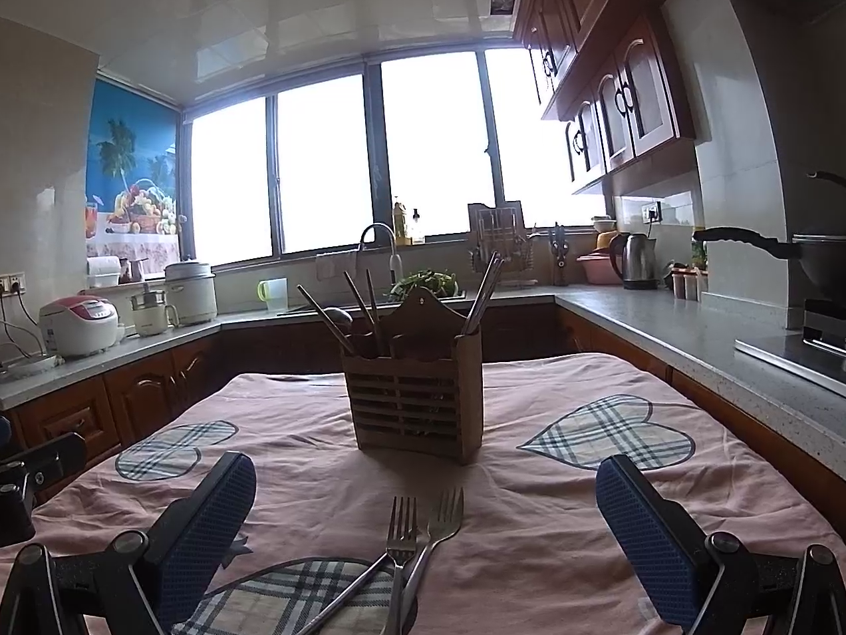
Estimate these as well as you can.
- Give me the width of the brown slatted wooden holder, please.
- 0.154 m
- Please compare the brown slatted wooden holder and the chopstick near (334, 605) and say which is nearer to the camera.
- The chopstick
- Compute the norm of the vector from the brown slatted wooden holder near (420, 397) to the chopstick near (334, 605).
- 0.241 m
